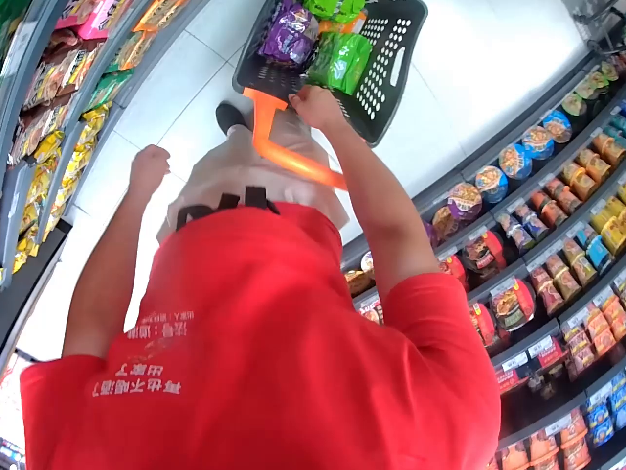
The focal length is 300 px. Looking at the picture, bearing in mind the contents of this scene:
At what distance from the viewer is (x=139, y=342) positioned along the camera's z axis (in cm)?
25.0

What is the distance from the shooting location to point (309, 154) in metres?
0.596

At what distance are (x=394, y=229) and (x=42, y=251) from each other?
1704 mm

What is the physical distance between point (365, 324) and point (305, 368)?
0.077 metres

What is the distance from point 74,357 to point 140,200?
0.931 feet

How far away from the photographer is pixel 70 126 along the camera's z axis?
66.1 cm

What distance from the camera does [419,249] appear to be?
36.5 centimetres

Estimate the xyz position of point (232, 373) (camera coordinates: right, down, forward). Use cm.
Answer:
(-5.7, 10.4, 20.3)

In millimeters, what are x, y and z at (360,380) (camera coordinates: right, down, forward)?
(40, 106, 206)

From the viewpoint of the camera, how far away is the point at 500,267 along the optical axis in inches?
44.83

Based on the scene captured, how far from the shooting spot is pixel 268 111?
0.577 meters

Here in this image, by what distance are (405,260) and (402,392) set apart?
0.612 feet

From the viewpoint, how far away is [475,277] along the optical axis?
1.448 m

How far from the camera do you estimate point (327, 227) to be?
54.8cm

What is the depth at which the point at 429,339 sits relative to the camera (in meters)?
0.242

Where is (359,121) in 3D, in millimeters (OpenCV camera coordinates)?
(134, -303, 772)

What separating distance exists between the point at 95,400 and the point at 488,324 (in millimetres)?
1200

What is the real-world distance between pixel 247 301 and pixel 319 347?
0.298 feet
